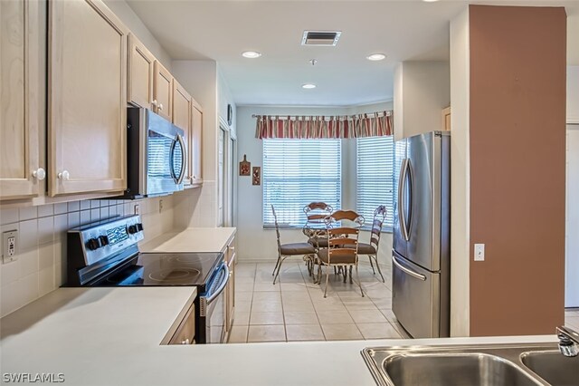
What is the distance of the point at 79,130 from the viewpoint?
1.31 metres

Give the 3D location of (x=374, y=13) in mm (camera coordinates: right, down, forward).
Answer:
(601, -1263, 2604)

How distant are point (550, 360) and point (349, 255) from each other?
10.6ft

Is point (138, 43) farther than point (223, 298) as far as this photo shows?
No

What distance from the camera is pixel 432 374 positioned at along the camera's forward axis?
1.12m

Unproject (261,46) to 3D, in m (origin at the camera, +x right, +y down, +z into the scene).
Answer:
(-0.25, -1.30, 3.30)

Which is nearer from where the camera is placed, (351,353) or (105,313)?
(351,353)

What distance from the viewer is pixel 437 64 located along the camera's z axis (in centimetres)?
373

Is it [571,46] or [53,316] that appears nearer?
[53,316]

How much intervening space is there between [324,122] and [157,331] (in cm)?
531

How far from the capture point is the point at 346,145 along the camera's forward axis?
6.33m

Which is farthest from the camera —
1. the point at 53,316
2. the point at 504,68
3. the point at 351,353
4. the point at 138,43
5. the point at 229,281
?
the point at 229,281

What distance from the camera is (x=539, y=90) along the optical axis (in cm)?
249

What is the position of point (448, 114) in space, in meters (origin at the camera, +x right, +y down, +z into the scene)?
(1.52, -0.75, 3.54)

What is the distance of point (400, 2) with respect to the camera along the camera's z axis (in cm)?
244

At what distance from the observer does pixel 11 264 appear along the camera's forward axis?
1.37m

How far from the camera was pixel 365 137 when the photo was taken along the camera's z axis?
19.7 feet

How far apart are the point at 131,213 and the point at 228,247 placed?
0.82 m

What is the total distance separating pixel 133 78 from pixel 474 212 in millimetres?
2215

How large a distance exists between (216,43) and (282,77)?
1283 millimetres

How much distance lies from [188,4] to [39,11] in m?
1.61

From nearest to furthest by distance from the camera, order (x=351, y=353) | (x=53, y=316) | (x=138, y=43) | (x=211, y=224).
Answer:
(x=351, y=353)
(x=53, y=316)
(x=138, y=43)
(x=211, y=224)

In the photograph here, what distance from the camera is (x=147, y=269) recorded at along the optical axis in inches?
82.7
